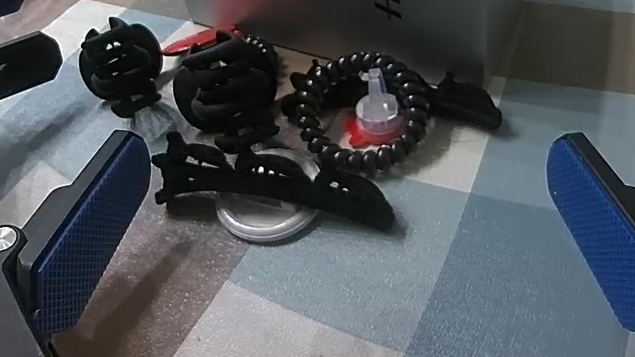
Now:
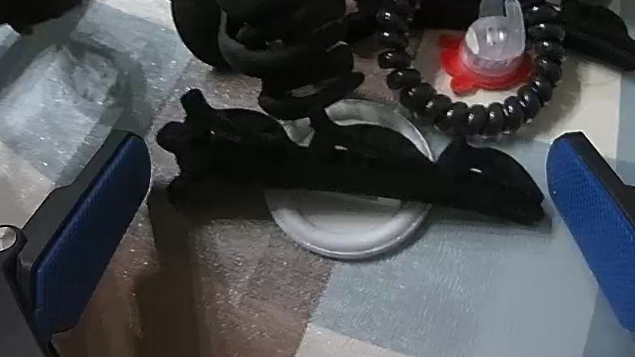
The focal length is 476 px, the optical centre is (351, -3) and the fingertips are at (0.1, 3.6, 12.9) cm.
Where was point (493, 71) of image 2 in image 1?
[376, 131]
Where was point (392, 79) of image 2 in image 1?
[304, 134]
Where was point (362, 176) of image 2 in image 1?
[264, 183]
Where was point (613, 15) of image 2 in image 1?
[480, 90]
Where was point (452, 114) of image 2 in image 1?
[338, 155]
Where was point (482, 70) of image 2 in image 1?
[368, 130]
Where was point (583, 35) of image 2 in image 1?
[451, 105]
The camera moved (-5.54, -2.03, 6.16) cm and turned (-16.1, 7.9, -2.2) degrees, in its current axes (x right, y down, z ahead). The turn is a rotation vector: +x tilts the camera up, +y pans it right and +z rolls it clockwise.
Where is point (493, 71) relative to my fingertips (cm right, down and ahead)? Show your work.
Match in image 1: (376, 131)
Lens distortion: small
Corrected for the turn = (376, 131) rotated by (16.1, -7.9, 2.2) degrees = (308, -7)
Parallax in x = 308 - 493 = -185 px
Pixels from centre = 308 - 351 = -43 px
Depth = (focal length · move right - pixels from centre · move ahead) / parallax = (476 · (-5.54) - (-43) · 6.16) / (-185) = (-2637.04 - (-264.88)) / (-185) = -2372.16 / (-185) = 12.8 cm
Right of the camera ≈ 4.0 cm
Down from the camera ≈ 2.1 cm
Offset = (right, down, depth) - fingertips = (4.0, 2.1, 12.8) - (0.1, 3.6, 12.9) = (3.9, -1.5, -0.1) cm
Would closing now pinch that exact spot? maybe
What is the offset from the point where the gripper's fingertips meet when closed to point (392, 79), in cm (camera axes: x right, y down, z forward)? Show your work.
Match in image 1: (304, 134)
Lens distortion: small
Corrected for the turn = (304, 134) rotated by (16.1, -7.9, 2.2) degrees = (237, -5)
Parallax in x = 237 - 392 = -155 px
Pixels from centre = 237 - 351 = -114 px
Depth = (focal length · move right - pixels from centre · move ahead) / parallax = (476 · (-5.54) - (-114) · 6.16) / (-155) = (-2637.04 - (-702.24)) / (-155) = -1934.8 / (-155) = 12.5 cm
Right of the camera = (x - centre x) · depth / focal length = (392 - 351) · 12.5 / 476 = 1.1 cm
Down from the camera = (y - centre y) · depth / focal length = (79 - (-3)) · 12.5 / 476 = 2.2 cm
Offset = (right, down, depth) - fingertips = (1.1, 2.2, 12.5) - (0.1, 3.6, 12.9) = (1.0, -1.4, -0.4) cm
Would closing now pinch that exact spot? maybe
